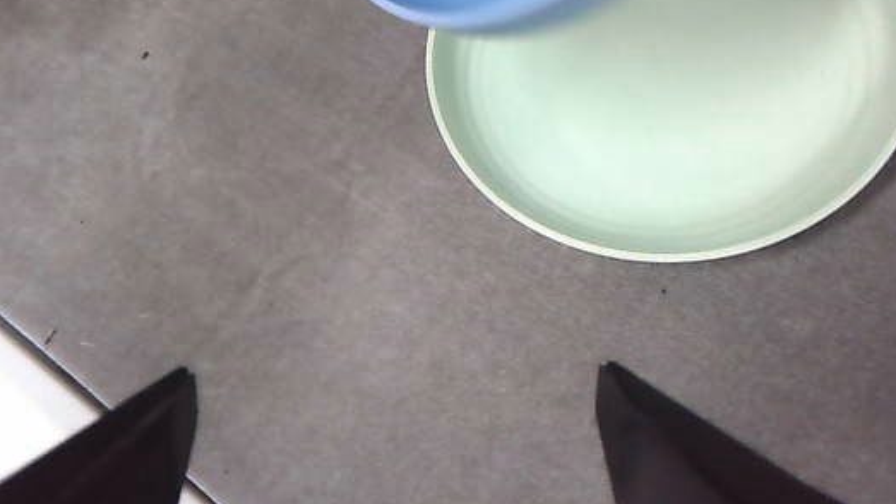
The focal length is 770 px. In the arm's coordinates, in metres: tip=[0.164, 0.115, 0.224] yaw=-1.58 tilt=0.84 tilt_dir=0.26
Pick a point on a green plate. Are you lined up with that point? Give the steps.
Green plate: at (684, 122)
Going straight down, the gripper lands at: (544, 491)
Offset right in the image ≈ 0.073 m
Offset up in the image ≈ 0.151 m
Image right, in the arm's axes = (cos(yaw), sin(yaw)) = (cos(-1.58), sin(-1.58)) = (-0.009, -1.000)
Image up, in the arm's axes = (-sin(yaw), cos(yaw)) = (1.000, -0.009)
Move = offset right * image right + offset up * image up = 0.073 * (-0.009, -1.000) + 0.151 * (1.000, -0.009) = (0.150, -0.074) m
New position = tip + move = (0.164, 0.115) + (0.150, -0.074) = (0.314, 0.041) m
Length of the move = sqrt(0.150^2 + (-0.074)^2) = 0.167 m
Lined up (within 0.02 m)? 0.167 >= 0.02, so no
